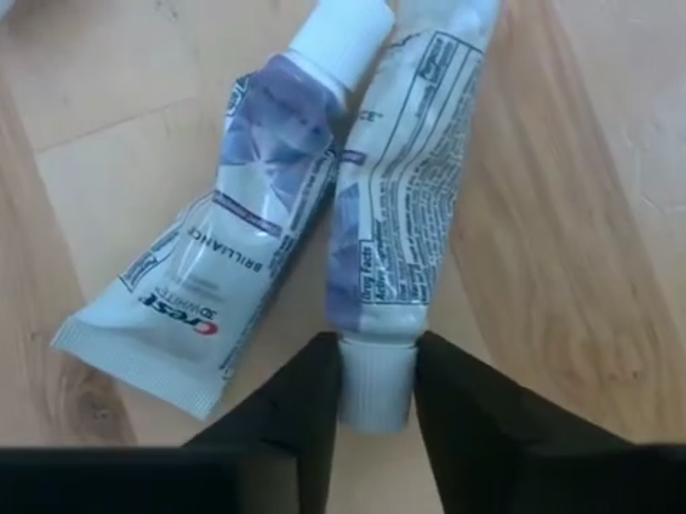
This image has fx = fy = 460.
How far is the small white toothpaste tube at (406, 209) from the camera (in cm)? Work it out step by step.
Real size ≈ 2.5 cm
Edges: (336, 194), (451, 220)
Size in pixels = √((451 − 336)² + (220 − 194)²) = 118 px
Distance from the camera = focal length × real size / size in pixels = 460 × 2.5 / 118 = 9.7 cm
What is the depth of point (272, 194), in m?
0.095
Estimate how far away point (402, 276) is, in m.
0.091
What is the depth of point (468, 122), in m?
0.099
